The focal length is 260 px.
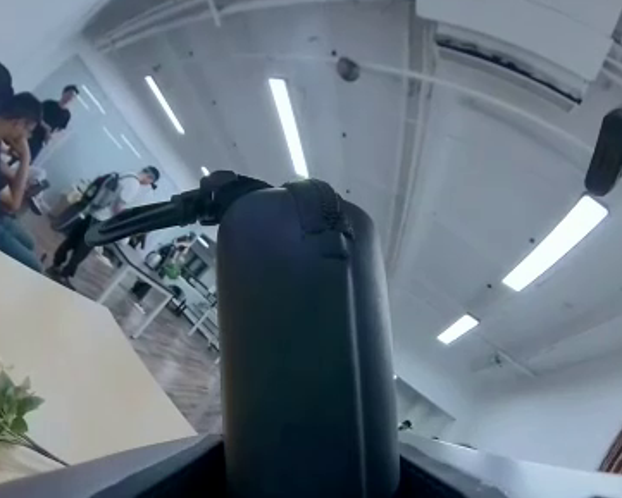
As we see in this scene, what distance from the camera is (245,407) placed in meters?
0.07

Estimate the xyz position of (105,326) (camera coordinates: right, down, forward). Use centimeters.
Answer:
(-68.9, 23.2, 70.1)

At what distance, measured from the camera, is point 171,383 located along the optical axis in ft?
7.12

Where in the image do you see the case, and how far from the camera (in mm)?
(307, 390), 69 mm

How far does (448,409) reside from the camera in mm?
3768

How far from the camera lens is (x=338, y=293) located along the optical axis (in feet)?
0.26

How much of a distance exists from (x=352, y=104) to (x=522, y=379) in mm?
4403

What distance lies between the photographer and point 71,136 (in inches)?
120.18

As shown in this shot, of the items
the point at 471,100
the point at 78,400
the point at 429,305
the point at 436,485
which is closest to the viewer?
the point at 436,485

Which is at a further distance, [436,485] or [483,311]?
[483,311]

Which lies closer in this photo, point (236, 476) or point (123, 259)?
point (236, 476)

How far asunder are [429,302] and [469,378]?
1925mm

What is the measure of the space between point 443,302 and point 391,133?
8.227ft

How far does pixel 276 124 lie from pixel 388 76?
1930 mm

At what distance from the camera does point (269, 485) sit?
0.194ft

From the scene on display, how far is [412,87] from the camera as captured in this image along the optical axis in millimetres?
2030

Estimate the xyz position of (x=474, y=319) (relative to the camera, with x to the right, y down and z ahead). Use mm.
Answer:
(1857, 720, 2624)

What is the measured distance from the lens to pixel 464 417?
3654 mm
